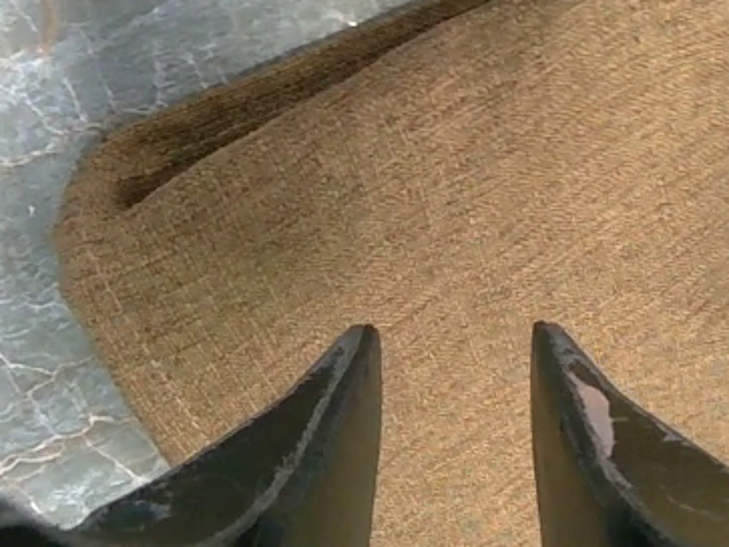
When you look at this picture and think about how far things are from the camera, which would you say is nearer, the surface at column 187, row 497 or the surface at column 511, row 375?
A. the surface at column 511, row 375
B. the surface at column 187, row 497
B.
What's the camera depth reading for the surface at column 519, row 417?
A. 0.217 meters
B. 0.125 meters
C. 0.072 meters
A.
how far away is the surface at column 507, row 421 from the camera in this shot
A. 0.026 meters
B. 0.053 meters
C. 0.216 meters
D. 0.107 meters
C.
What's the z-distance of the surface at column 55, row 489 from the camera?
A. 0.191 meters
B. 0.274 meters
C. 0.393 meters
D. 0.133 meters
A.
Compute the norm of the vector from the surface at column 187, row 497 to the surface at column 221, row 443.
0.017 meters
